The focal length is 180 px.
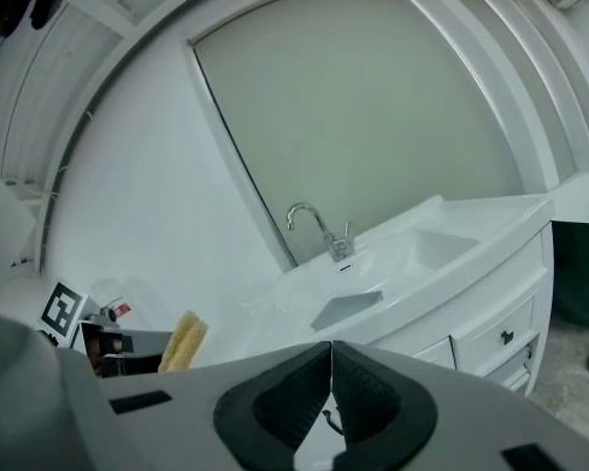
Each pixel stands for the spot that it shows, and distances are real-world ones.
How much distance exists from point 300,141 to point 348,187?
13.19 inches

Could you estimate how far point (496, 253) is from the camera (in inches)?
7.69

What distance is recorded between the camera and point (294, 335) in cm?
58.1

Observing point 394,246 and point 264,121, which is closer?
point 394,246

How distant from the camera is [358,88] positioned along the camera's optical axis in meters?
0.796

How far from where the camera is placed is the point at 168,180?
85.7 cm

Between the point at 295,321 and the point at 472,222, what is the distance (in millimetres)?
664

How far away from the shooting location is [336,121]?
83.4 centimetres

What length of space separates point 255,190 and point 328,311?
67.5cm

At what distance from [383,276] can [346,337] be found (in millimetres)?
415

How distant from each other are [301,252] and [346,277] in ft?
1.108

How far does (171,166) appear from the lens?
0.847 meters

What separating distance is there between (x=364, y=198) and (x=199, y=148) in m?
0.824

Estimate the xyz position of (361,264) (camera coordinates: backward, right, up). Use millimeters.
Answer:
(-614, 240, -103)

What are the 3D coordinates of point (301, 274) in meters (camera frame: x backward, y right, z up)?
(-0.752, 0.028, -0.161)

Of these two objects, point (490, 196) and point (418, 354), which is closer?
point (418, 354)

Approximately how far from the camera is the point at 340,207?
34.05 inches

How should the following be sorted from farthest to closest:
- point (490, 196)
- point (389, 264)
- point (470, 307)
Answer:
1. point (490, 196)
2. point (389, 264)
3. point (470, 307)

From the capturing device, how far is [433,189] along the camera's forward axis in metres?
0.764

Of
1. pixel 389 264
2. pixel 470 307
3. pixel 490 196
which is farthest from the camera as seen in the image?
pixel 490 196

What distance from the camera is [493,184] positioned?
0.675 m

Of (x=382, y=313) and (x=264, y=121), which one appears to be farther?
(x=264, y=121)

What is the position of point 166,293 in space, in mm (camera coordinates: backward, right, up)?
(-924, -728, -303)
